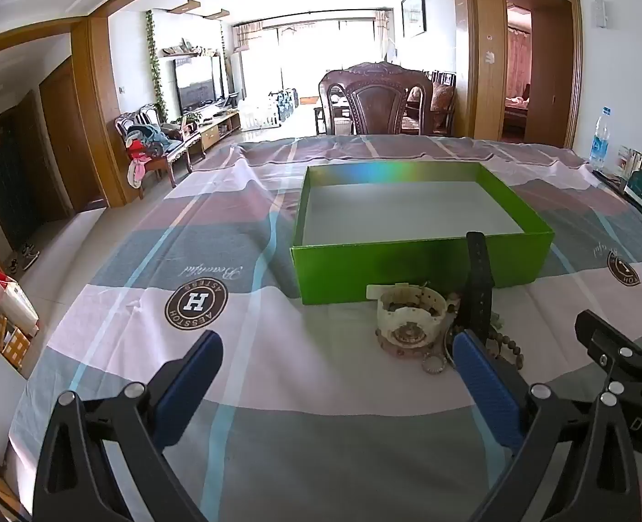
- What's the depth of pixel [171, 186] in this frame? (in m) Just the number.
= 2.767
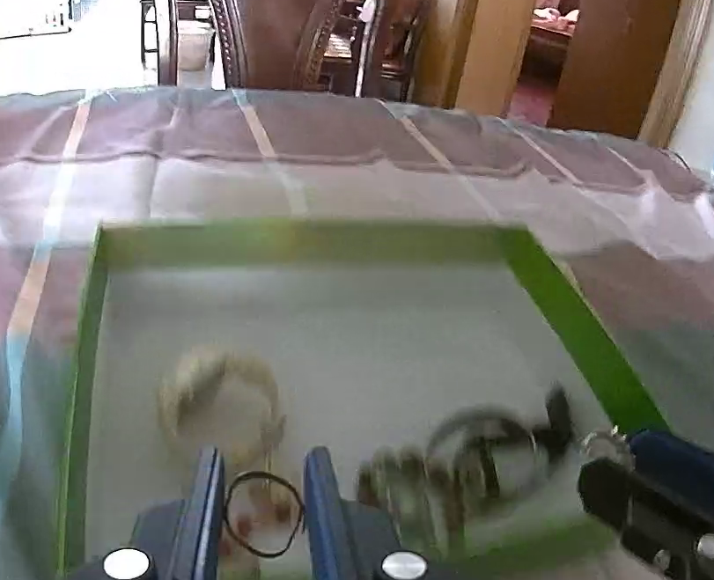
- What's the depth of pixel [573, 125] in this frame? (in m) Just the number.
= 3.120
